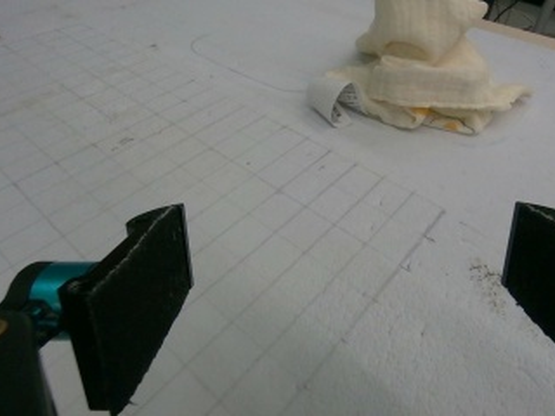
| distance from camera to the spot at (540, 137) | 239 mm |
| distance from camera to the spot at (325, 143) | 240 mm |
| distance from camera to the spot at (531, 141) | 236 mm |
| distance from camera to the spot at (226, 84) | 296 mm |
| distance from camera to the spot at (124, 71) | 315 mm |
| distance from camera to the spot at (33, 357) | 54 mm |
